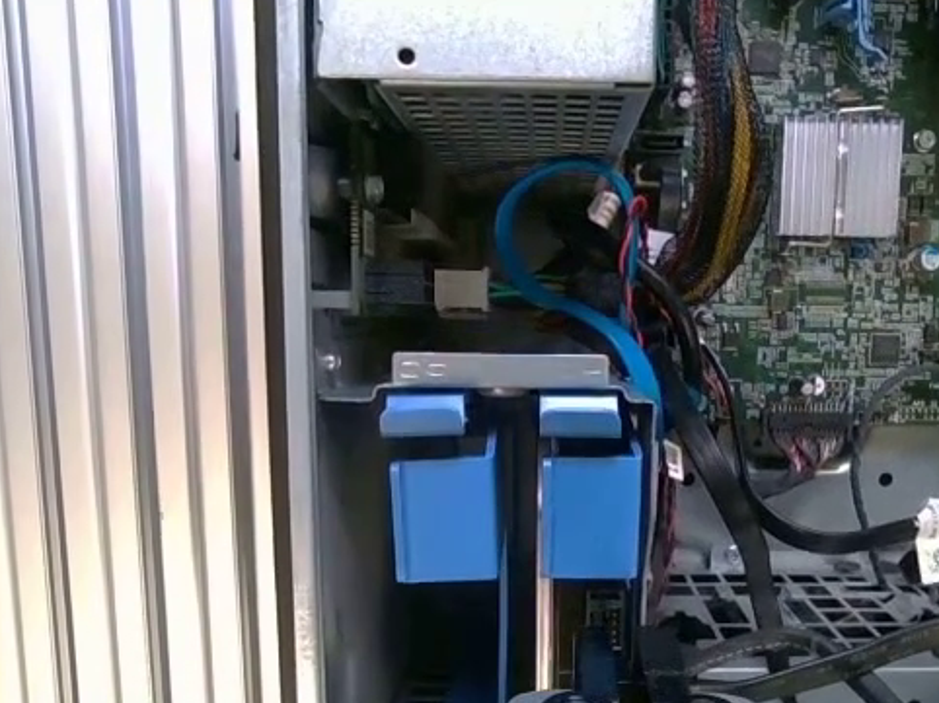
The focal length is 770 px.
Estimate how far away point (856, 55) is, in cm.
27.7
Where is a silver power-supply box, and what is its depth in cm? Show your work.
Location: (513, 55)
Edge pixels: (316, 63), (657, 63)
Apparent span = 657 - 316 = 341 px
Real span ≈ 6.2 cm
Distance = focal length · real span / apparent span = 770 · 6.2 / 341 = 14.0 cm
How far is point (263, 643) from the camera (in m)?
0.329
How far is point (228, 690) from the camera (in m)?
0.331
